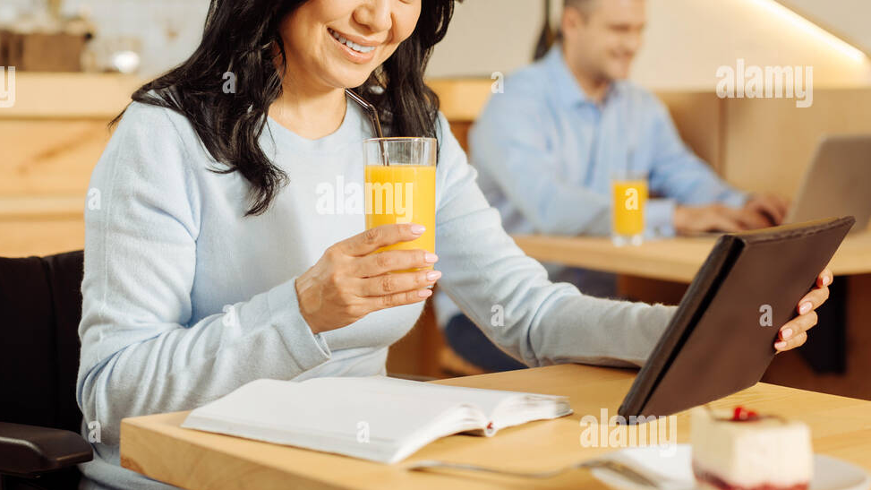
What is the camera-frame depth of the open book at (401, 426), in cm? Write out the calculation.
Edge pixels: (187, 417), (569, 414)
Real size across the view ≈ 31.8 cm
Size in pixels = √((569 - 187)² + (417 - 414)²) = 382 px
Focal length ≈ 1240 px
Depth = focal length × real size / size in pixels = 1240 × 31.8 / 382 = 103.2 cm
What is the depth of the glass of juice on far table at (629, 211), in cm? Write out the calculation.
Edge pixels: (629, 178), (629, 244)
Real size across the view ≈ 14.4 cm
Size in pixels = 244 - 178 = 66 px
Depth = focal length × real size / size in pixels = 1240 × 14.4 / 66 = 270.5 cm
